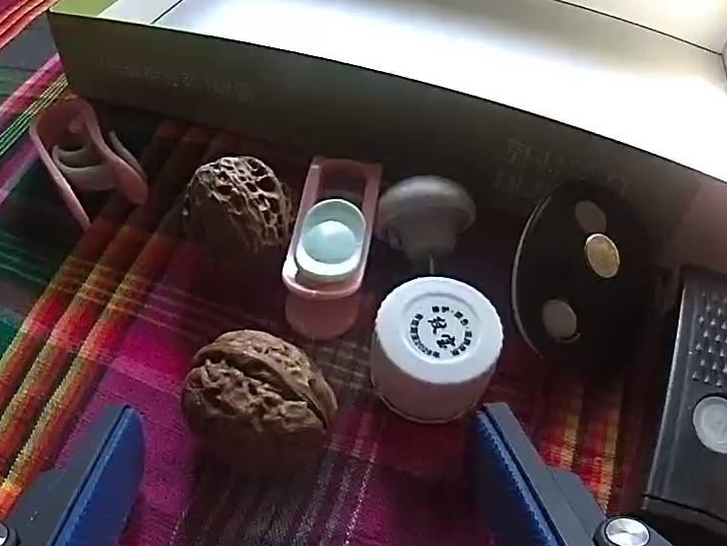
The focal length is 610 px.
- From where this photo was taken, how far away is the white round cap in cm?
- 11.8 centimetres.
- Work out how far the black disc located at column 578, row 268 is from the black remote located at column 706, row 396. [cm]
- 4.1 centimetres.
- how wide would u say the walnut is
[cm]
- 2.9 centimetres.
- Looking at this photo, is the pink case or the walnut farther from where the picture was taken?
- The pink case.
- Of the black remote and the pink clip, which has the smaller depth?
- The black remote.
